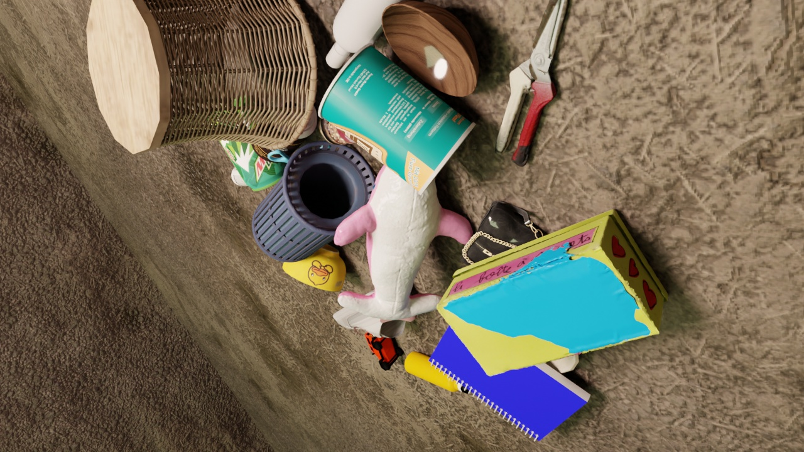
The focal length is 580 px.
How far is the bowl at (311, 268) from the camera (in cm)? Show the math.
Endpoints: (282, 268), (346, 268)
Actual size ≈ 11.9 cm
Size in pixels = 346 − 282 = 64 px
Depth = focal length × actual size / size in pixels = 580 × 11.9 / 64 = 107.8 cm
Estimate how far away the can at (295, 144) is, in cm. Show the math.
Endpoints: (258, 155), (317, 117)
Actual size ≈ 10.7 cm
Size in pixels = √((317 − 258)² + (155 − 117)²) = 70 px
Depth = focal length × actual size / size in pixels = 580 × 10.7 / 70 = 88.7 cm
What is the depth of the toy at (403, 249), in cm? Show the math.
Endpoints: (434, 181), (366, 317)
Actual size ≈ 20.7 cm
Size in pixels = √((434 − 366)² + (317 − 181)²) = 152 px
Depth = focal length × actual size / size in pixels = 580 × 20.7 / 152 = 79.0 cm
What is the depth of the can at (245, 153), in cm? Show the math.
Endpoints: (219, 112), (273, 184)
Actual size ≈ 15.2 cm
Size in pixels = √((273 − 219)² + (184 − 112)²) = 90 px
Depth = focal length × actual size / size in pixels = 580 × 15.2 / 90 = 98.0 cm
